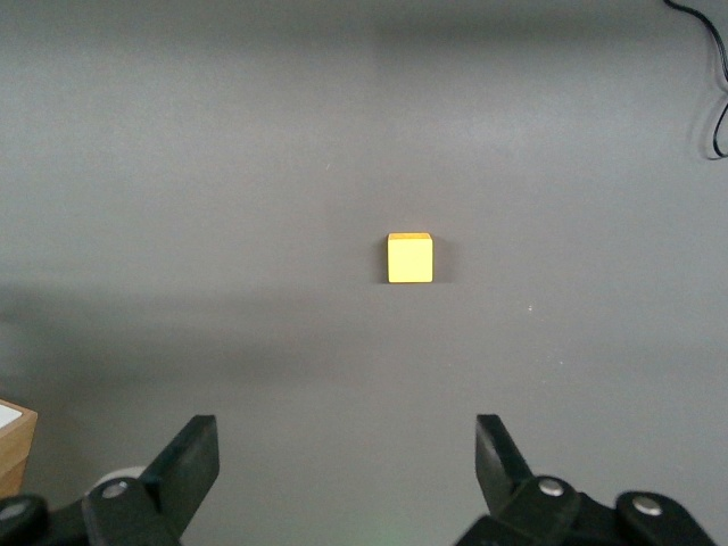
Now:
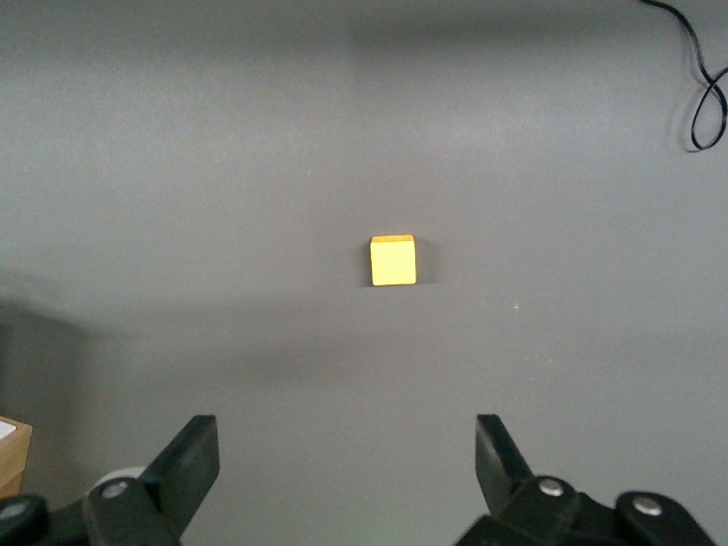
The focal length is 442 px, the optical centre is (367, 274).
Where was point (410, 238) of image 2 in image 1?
[427, 236]
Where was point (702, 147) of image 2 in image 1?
[723, 155]
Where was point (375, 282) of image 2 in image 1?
[391, 279]
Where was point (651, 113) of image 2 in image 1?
[673, 119]
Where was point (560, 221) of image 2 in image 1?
[577, 224]
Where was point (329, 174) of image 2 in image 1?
[347, 169]
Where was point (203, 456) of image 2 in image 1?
on the gripper
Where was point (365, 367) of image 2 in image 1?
[376, 365]
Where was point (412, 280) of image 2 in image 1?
[428, 278]
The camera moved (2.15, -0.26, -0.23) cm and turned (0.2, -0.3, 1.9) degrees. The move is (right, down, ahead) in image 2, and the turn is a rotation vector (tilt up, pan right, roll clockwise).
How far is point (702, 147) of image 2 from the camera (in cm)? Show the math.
In image 1: (723, 155)
Lens distortion: small
Without the rotation = (723, 155) rotated by (-0.2, 0.3, -1.9) degrees = (722, 144)
Parallax in x = 722 - 702 = 20 px
Pixels from centre = 722 - 367 = 355 px
Depth = (focal length * move right - pixels from centre * move ahead) / parallax = (442 * 2.15 - 355 * (-0.23)) / 20 = (950.3 - (-81.65)) / 20 = 1031.95 / 20 = 51.6 cm
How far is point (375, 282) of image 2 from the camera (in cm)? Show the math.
In image 1: (391, 279)
Lens distortion: small
Without the rotation = (391, 279) rotated by (-0.2, 0.3, -1.9) degrees = (394, 280)
Parallax in x = 394 - 375 = 19 px
Pixels from centre = 394 - 367 = 27 px
Depth = (focal length * move right - pixels from centre * move ahead) / parallax = (442 * 2.15 - 27 * (-0.23)) / 19 = (950.3 - (-6.21)) / 19 = 956.51 / 19 = 50.3 cm
